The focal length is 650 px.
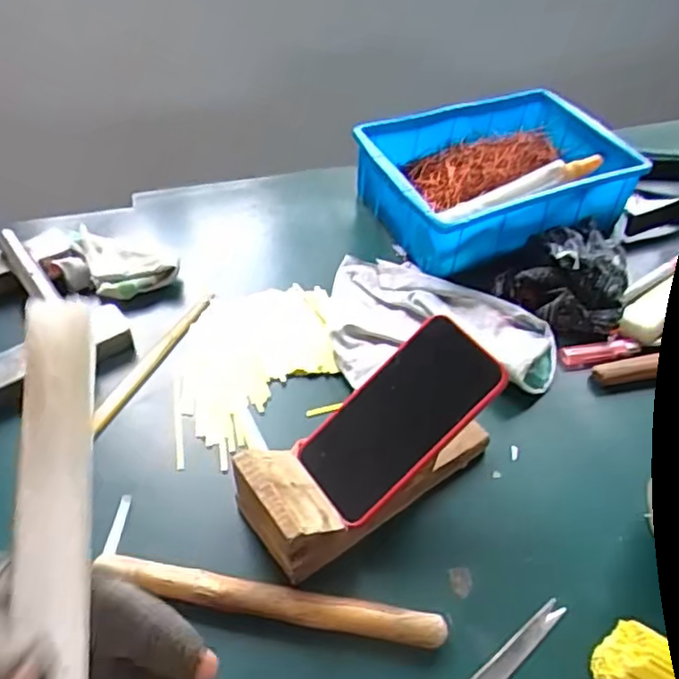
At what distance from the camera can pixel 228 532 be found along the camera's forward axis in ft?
1.643

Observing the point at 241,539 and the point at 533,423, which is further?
the point at 533,423

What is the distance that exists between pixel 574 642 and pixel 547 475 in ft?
0.445

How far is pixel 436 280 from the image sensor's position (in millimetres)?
690

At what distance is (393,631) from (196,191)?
1.866 feet

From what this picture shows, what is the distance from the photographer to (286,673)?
434 millimetres

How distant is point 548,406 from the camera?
60.2 centimetres

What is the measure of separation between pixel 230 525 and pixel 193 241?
363mm

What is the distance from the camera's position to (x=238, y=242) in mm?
730

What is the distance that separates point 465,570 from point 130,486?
0.268 metres

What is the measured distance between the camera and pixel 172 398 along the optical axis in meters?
0.591

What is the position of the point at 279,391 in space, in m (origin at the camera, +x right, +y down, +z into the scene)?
(-0.055, 0.048, 0.597)

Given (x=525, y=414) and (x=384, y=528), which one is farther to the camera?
(x=525, y=414)

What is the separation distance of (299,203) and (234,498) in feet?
1.322

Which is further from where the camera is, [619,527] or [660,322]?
[660,322]

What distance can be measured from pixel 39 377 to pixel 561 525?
434 millimetres

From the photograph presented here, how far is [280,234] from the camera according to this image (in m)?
0.736

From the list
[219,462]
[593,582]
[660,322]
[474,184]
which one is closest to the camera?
[593,582]

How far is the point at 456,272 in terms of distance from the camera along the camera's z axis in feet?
2.308

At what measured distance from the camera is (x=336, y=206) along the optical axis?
79.5 cm

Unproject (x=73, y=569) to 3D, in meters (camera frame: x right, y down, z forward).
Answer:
(-0.079, 0.068, 0.194)

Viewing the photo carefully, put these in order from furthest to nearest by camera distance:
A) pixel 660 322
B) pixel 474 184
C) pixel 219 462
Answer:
pixel 474 184
pixel 660 322
pixel 219 462

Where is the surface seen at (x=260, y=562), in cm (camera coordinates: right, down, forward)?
(-5.9, 16.6, 48.7)
